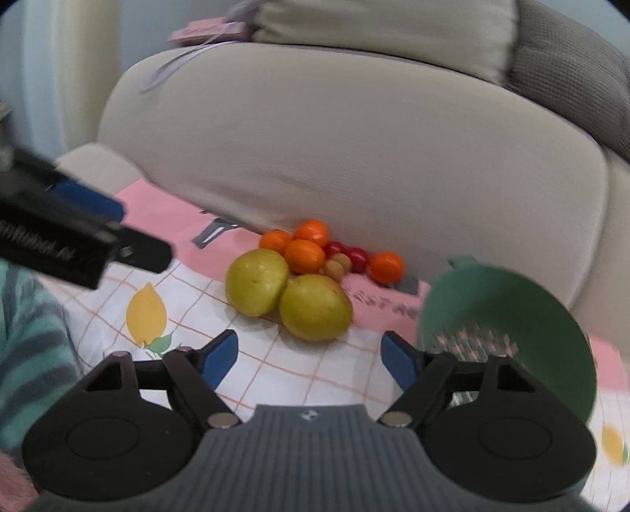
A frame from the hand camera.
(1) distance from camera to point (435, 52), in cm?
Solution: 29.9 cm or so.
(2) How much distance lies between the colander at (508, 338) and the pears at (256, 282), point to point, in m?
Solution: My estimate is 0.269 m.
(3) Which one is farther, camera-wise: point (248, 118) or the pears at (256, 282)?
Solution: Point (248, 118) sits farther back.
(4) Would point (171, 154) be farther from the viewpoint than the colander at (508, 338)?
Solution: yes
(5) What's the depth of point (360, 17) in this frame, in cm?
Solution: Approximately 29.6 cm.
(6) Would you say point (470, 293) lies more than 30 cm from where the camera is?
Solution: no
